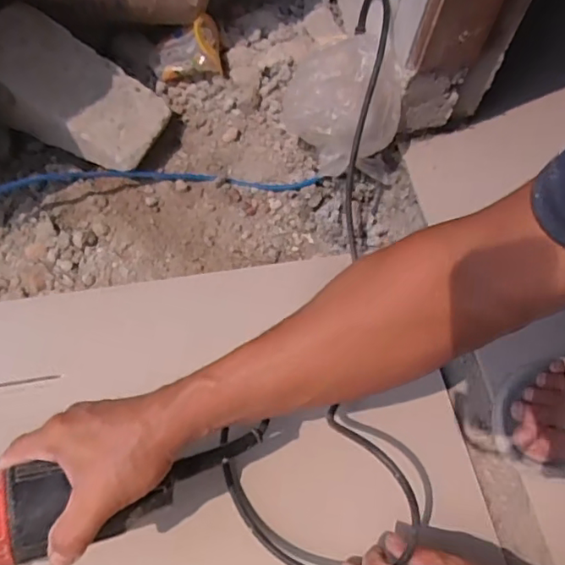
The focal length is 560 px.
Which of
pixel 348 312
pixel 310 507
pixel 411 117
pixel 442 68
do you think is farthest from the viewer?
pixel 411 117

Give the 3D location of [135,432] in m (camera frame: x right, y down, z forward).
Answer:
(-0.093, 0.095, 0.355)

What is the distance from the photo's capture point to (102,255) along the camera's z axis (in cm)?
59.7

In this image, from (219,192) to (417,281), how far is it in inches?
14.56

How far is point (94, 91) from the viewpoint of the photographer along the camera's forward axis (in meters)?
0.60

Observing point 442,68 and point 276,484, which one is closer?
point 276,484

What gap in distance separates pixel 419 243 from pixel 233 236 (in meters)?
0.33

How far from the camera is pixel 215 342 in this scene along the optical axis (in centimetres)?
53.8

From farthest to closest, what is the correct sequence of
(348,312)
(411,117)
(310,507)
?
(411,117) > (310,507) > (348,312)

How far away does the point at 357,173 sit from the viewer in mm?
659

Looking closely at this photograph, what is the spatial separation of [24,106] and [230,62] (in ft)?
0.85

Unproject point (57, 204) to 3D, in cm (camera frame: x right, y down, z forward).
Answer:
(-25.2, -8.7, 62.7)

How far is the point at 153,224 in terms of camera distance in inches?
24.66

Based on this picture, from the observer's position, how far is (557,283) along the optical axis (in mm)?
275

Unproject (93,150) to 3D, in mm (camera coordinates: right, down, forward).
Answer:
(-205, -144, 610)

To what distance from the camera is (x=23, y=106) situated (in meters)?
0.59

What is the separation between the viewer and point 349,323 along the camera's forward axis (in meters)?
0.33

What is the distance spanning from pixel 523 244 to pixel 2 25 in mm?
565

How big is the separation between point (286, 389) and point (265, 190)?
0.35 m

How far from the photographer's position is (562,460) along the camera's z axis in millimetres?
498

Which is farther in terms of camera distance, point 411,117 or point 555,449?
point 411,117

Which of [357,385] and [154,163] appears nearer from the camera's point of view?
[357,385]
